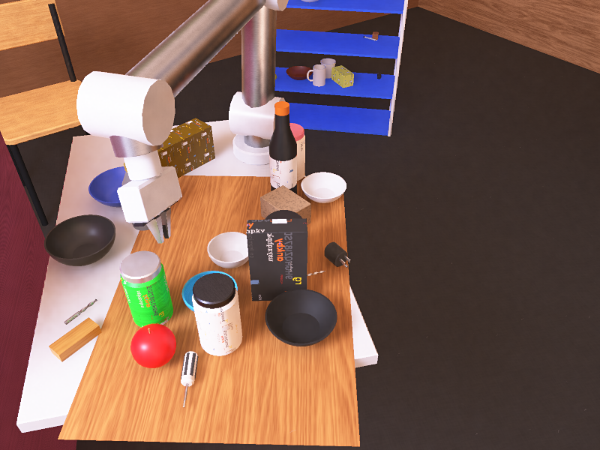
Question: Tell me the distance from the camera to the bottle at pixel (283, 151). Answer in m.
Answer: 1.103 m

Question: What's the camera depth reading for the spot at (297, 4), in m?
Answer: 2.673 m

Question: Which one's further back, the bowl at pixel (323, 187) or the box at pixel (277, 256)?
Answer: the bowl

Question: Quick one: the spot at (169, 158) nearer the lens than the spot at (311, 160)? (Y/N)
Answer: Y

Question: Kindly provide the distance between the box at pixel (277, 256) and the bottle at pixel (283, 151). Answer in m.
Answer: 0.291 m

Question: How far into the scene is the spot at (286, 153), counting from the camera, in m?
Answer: 1.108 m

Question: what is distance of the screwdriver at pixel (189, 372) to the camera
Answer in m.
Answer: 0.830 m

